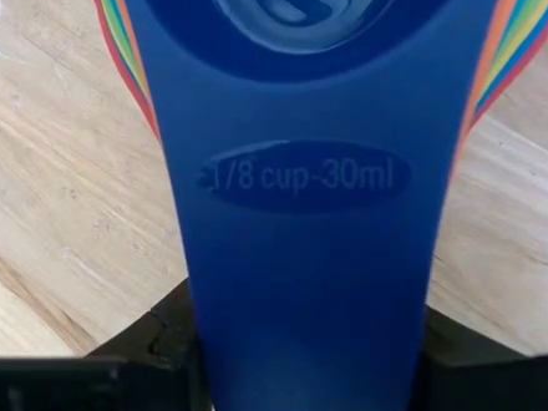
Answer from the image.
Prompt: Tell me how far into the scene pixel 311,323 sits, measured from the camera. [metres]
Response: 0.063 metres.

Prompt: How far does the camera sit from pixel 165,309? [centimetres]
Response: 7.3 centimetres.

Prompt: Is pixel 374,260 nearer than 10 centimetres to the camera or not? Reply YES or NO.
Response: YES.

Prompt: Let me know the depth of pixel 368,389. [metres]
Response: 0.068 metres.

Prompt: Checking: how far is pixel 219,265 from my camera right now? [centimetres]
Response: 6.1 centimetres.

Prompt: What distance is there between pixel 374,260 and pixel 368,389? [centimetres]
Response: 2.5 centimetres.

